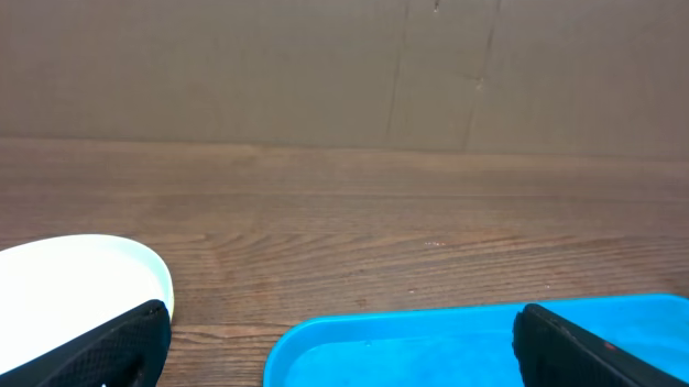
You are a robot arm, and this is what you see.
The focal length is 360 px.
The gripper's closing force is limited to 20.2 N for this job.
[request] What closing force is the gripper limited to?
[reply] The gripper's closing force is limited to 20.2 N.
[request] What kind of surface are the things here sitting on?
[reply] A brown wood-grain surface
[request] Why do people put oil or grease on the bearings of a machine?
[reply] It reduces friction and wear between the moving parts.
[request] please estimate depth for point (595,164)
(Unit: mm) Reply in plain English.
[reply] Looking through the camera, point (595,164) is about 657 millimetres away.
[request] What's the distance to the plate at pixel (67,285) from the camera position in mm? Reply in plain English.
[reply] In camera coordinates, the plate at pixel (67,285) has a depth of 298 millimetres.
[request] please estimate depth for point (600,183)
(Unit: mm) Reply in plain English.
[reply] The distance between the lens and point (600,183) is 586 millimetres.
[request] Could you estimate how far point (605,371) is from the camera in mm? Reply in plain English.
[reply] Relative to the camera, point (605,371) sits at a depth of 64 millimetres.
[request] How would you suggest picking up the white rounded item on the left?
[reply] Grip its rim gently
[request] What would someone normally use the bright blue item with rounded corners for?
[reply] It looks like a tray, which is normally used to hold or carry things.
